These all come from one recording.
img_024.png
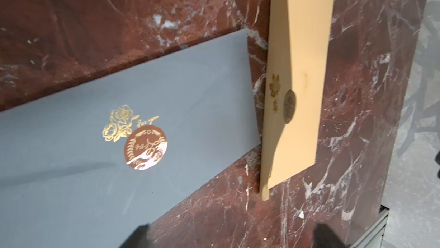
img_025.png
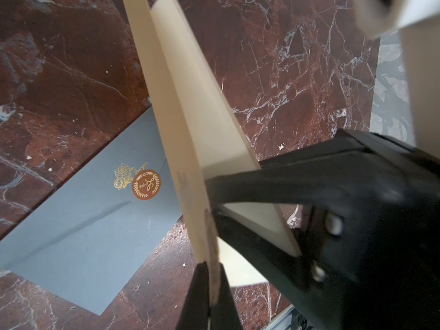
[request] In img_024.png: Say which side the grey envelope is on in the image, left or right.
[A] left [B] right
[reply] [A] left
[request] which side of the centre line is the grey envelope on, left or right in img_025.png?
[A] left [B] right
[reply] [A] left
